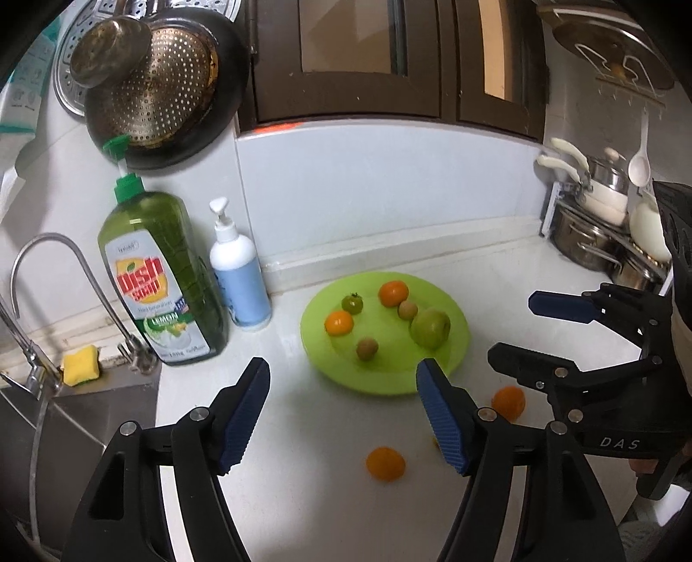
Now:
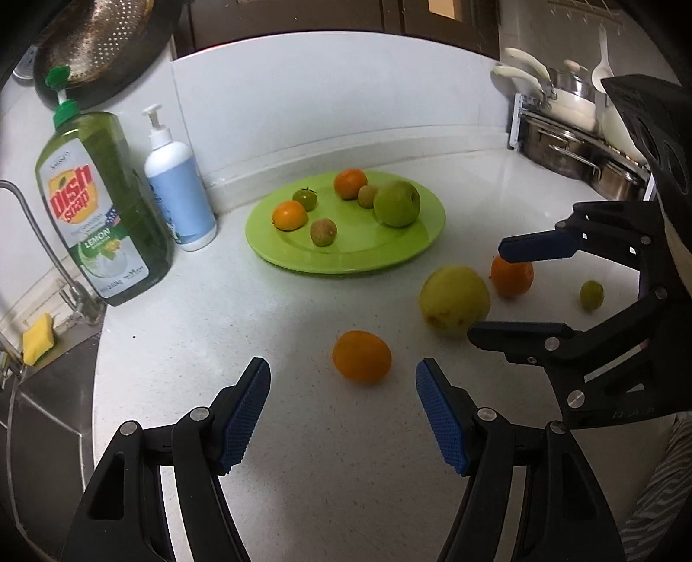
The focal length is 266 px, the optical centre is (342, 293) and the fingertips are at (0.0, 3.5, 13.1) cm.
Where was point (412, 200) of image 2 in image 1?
[444, 328]
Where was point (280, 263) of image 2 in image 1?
[327, 372]
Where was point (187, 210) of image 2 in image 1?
[248, 302]
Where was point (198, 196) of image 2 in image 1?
[259, 290]
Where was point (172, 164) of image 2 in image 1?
[238, 265]
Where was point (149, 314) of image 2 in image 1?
[205, 383]
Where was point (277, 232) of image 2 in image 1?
[327, 335]
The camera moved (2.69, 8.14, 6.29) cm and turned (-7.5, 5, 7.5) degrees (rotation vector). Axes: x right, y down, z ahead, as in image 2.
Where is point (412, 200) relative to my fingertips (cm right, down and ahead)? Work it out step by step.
In image 1: (444, 328)
Lens distortion: too large to triangulate
Depth ≈ 24.9 cm
Right of the camera ≈ 7.0 cm
Down from the camera ≈ -9.3 cm
From the fingertips = (right, down, depth) − fingertips = (7.0, -9.3, 24.9) − (0.0, 3.5, 13.1) = (7.0, -12.8, 11.8) cm
Would the fingertips close on that exact spot? no
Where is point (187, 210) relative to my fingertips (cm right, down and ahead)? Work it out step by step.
In image 1: (248, 302)
Lens distortion: too large to triangulate
Depth ≈ 25.6 cm
Right of the camera ≈ -17.7 cm
Down from the camera ≈ -9.5 cm
From the fingertips = (right, down, depth) − fingertips = (-17.7, -9.5, 25.6) − (0.0, 3.5, 13.1) = (-17.7, -13.0, 12.5) cm
Would the fingertips close on that exact spot? no
